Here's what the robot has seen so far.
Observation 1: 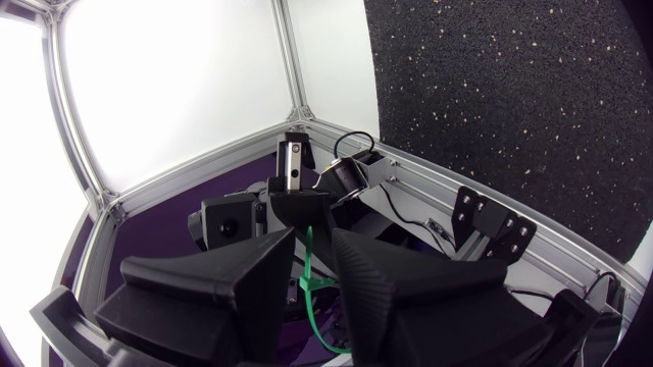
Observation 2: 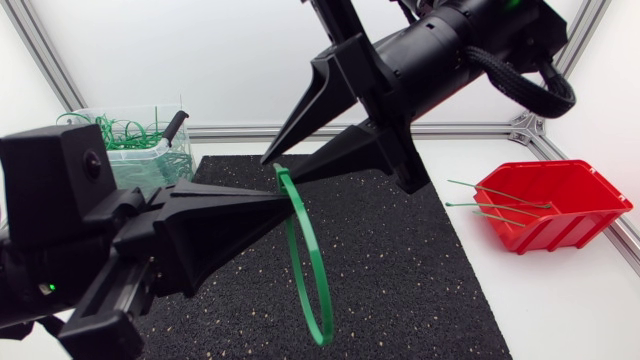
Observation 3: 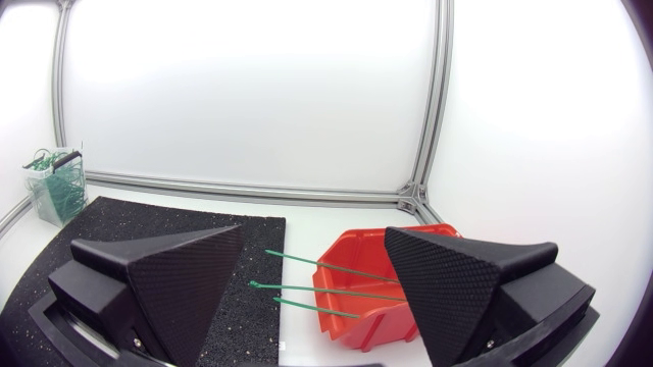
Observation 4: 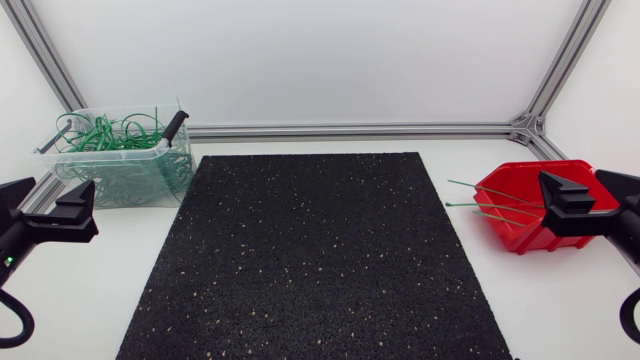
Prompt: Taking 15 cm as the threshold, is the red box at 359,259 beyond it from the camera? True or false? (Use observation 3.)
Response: True.

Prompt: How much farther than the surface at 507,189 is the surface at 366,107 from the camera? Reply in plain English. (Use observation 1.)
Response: Behind the surface at 507,189, at a greater camera distance, sits the surface at 366,107, by 24.6 cm.

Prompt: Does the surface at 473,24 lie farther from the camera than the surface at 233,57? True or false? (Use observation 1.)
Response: False.

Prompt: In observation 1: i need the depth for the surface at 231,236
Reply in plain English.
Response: Measured from the camera, the surface at 231,236 is 18.7 cm away.

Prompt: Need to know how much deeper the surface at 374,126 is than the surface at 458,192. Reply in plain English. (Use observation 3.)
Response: How much farther the surface at 374,126 is than the surface at 458,192 from the camera: 12.3 cm.

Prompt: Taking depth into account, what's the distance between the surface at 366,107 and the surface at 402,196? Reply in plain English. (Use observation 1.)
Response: The surface at 366,107 and the surface at 402,196 sit about 23.0 cm from each other.

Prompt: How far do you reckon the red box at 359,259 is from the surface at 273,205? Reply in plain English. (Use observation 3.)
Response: distance from the red box at 359,259 to the surface at 273,205 is roughly 32.4 cm

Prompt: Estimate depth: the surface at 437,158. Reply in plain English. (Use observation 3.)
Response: Looking through the camera, the surface at 437,158 is about 57.5 cm away.

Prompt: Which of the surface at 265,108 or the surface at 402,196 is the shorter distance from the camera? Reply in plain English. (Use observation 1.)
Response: Weighing the surface at 265,108 against the surface at 402,196 for camera distance, the nearer is the surface at 402,196.

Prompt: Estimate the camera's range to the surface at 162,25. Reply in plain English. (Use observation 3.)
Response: The range from the camera to the surface at 162,25 is 43.5 cm.

